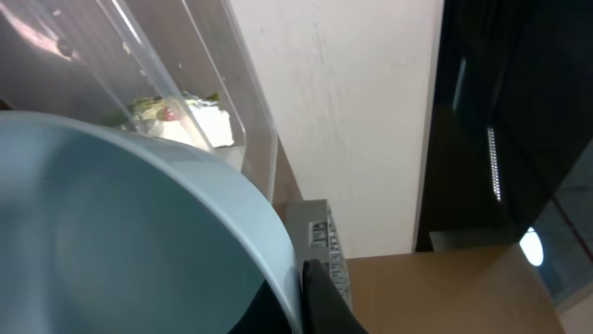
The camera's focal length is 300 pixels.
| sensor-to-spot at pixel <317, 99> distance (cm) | 66.8 |
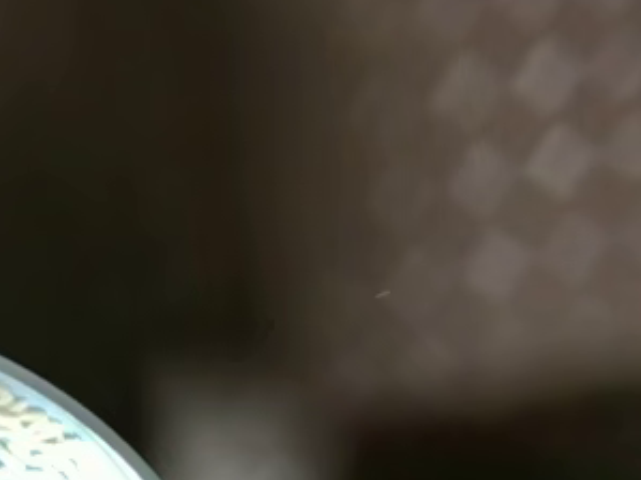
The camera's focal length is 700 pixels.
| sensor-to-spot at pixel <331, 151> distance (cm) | 14.2 |
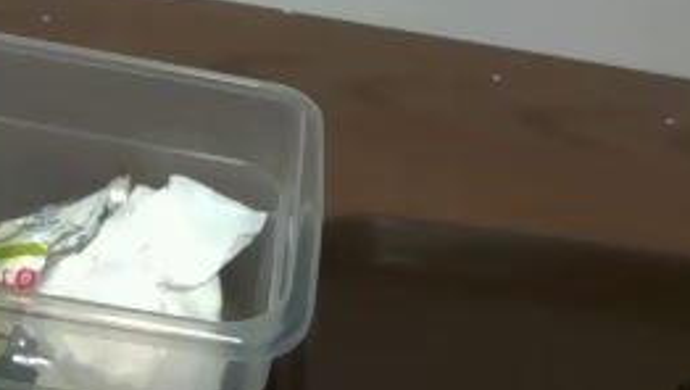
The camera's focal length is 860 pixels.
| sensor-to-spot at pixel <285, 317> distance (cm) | 21.7 |
